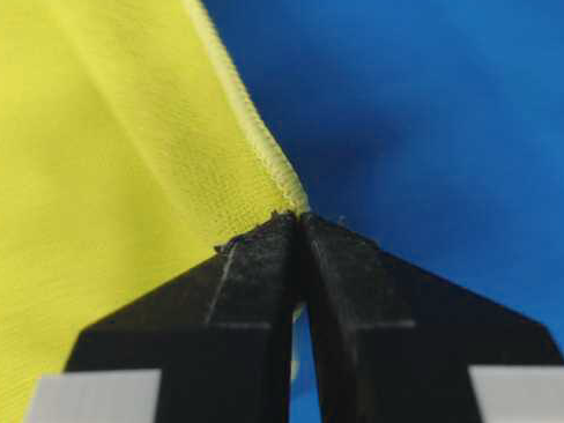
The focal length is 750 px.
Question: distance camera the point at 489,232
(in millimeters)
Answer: 244 millimeters, roughly.

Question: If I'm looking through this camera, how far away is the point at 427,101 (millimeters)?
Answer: The camera is 253 millimeters from the point at 427,101.

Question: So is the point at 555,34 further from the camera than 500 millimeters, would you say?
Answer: No.

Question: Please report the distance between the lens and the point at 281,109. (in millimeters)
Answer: Looks like 252 millimeters.

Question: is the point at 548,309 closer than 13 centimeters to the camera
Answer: No.

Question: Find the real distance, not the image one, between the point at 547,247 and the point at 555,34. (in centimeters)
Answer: 7.5 centimeters or so.

